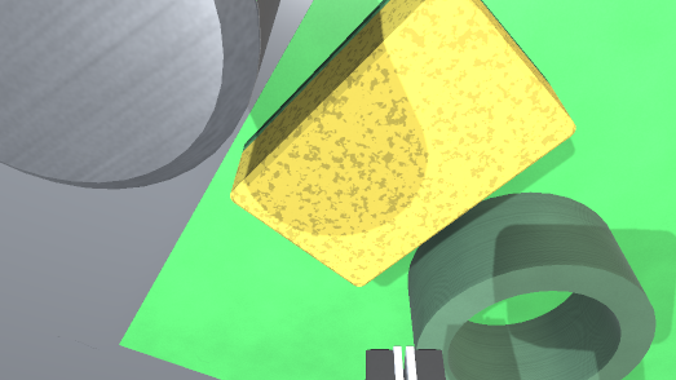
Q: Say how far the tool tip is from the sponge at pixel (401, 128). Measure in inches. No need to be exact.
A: 4in
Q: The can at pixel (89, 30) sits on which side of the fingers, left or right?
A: Left
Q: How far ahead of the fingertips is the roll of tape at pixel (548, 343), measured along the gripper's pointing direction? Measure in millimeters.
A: 107mm
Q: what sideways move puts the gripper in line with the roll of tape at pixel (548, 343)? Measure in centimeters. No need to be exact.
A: 9cm to the right
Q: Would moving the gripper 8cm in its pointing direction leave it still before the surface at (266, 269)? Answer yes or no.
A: Yes
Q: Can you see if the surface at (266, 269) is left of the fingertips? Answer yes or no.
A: Yes
